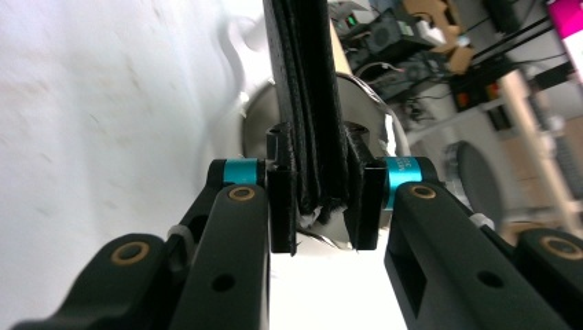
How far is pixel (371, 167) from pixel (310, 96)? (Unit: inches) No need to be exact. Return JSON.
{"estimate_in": 1}

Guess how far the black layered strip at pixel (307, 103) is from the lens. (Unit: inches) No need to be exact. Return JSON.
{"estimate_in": 3}

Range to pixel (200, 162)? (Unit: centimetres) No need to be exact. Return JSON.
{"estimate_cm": 23}

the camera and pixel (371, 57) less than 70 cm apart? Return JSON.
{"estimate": false}

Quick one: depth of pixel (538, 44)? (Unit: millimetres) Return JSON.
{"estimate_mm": 2134}

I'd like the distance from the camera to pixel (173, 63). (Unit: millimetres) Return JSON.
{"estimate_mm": 248}

